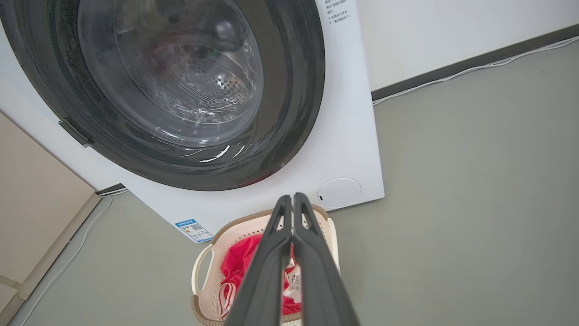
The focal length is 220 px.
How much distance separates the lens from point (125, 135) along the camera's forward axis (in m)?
0.439

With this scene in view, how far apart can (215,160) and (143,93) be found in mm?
190

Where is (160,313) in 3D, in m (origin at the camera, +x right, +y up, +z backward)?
(-0.356, -0.418, -0.591)

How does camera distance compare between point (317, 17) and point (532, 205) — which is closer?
point (317, 17)

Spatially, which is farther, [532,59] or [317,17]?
[532,59]

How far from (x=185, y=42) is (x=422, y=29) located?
0.723m

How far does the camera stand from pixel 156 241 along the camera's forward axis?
805mm

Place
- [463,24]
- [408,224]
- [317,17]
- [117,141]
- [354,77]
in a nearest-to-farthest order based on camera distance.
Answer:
[317,17]
[354,77]
[117,141]
[408,224]
[463,24]

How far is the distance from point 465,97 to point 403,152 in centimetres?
29.7

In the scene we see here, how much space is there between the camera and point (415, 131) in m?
0.692

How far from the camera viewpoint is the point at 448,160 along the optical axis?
58.0cm

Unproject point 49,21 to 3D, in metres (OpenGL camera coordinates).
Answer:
(-0.350, 0.205, -0.295)

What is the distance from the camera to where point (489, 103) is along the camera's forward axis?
25.45 inches

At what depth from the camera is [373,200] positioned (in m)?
0.590

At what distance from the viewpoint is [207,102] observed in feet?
1.434

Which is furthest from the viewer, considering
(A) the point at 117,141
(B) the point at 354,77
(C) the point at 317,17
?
(A) the point at 117,141

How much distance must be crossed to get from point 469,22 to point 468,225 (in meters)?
0.653

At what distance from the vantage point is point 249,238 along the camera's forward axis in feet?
1.728

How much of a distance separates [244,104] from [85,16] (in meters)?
0.270

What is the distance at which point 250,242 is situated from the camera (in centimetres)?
51.8

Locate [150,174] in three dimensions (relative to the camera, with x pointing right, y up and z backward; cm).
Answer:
(-30.5, -2.6, -47.9)

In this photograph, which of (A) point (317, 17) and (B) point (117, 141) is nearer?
(A) point (317, 17)

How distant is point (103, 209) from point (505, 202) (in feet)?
5.191
